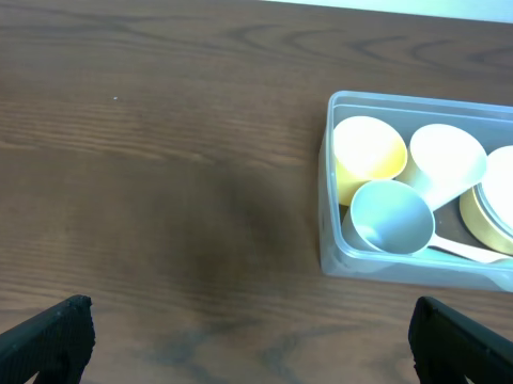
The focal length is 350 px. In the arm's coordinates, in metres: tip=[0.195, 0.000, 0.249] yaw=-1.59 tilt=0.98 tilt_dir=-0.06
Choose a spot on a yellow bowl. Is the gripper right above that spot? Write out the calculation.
Yellow bowl: pixel (483, 228)
Spot straight below the gripper: (226, 370)
Error right in the picture: about 0.267 m
Error up in the picture: about 0.135 m
Picture right, in the arm's axes = (cos(yaw), sin(yaw)) = (cos(-1.59), sin(-1.59)) = (-0.019, -1.000)
Picture up, in the arm's axes = (-sin(yaw), cos(yaw)) = (1.000, -0.019)
Move = error right * picture right + error up * picture up = 0.267 * (-0.019, -1.000) + 0.135 * (1.000, -0.019) = (0.130, -0.270) m
Target = tip + move = (0.195, 0.000) + (0.130, -0.270) = (0.325, -0.270) m
Distance to move = sqrt(0.130^2 + (-0.270)^2) = 0.300 m
Lined up (within 0.02 m)? 0.300 >= 0.02, so no
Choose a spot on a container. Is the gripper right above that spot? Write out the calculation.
Container: pixel (502, 126)
Spot straight below the gripper: (226, 370)
Error right in the picture: about 0.298 m
Error up in the picture: about 0.243 m
Picture right, in the arm's axes = (cos(yaw), sin(yaw)) = (cos(-1.59), sin(-1.59)) = (-0.019, -1.000)
Picture up, in the arm's axes = (-sin(yaw), cos(yaw)) = (1.000, -0.019)
Move = error right * picture right + error up * picture up = 0.298 * (-0.019, -1.000) + 0.243 * (1.000, -0.019) = (0.237, -0.303) m
Target = tip + move = (0.195, 0.000) + (0.237, -0.303) = (0.432, -0.303) m
Distance to move = sqrt(0.237^2 + (-0.303)^2) = 0.385 m
Lined up (within 0.02 m)? 0.385 >= 0.02, so no
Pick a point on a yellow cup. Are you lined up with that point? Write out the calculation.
Yellow cup: pixel (369, 147)
Spot straight below the gripper: (226, 370)
Error right in the picture: about 0.140 m
Error up in the picture: about 0.206 m
Picture right, in the arm's axes = (cos(yaw), sin(yaw)) = (cos(-1.59), sin(-1.59)) = (-0.019, -1.000)
Picture up, in the arm's axes = (-sin(yaw), cos(yaw)) = (1.000, -0.019)
Move = error right * picture right + error up * picture up = 0.140 * (-0.019, -1.000) + 0.206 * (1.000, -0.019) = (0.203, -0.144) m
Target = tip + move = (0.195, 0.000) + (0.203, -0.144) = (0.398, -0.144) m
Distance to move = sqrt(0.203^2 + (-0.144)^2) = 0.249 m
Lined up (within 0.02 m)? 0.249 >= 0.02, so no
